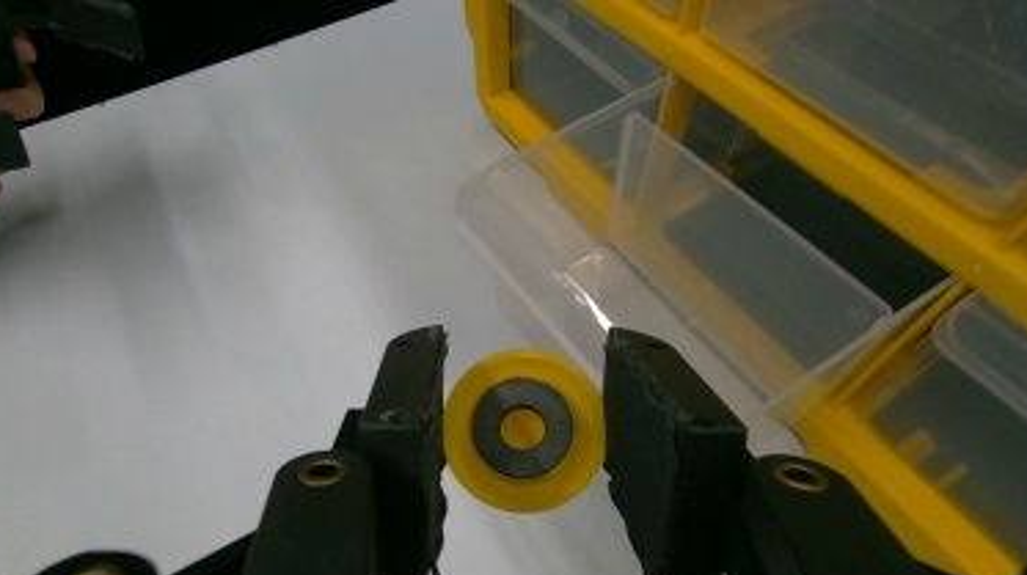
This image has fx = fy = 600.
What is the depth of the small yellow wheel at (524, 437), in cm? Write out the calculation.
Real span ≈ 2.3 cm
Edge pixels: (524, 350), (524, 510)
Span in pixels = 510 − 350 = 160 px
Depth = focal length × real span / span in pixels = 600 × 2.3 / 160 = 8.6 cm
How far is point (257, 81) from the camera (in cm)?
42.0
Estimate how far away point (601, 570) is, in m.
0.231
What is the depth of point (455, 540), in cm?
24.1
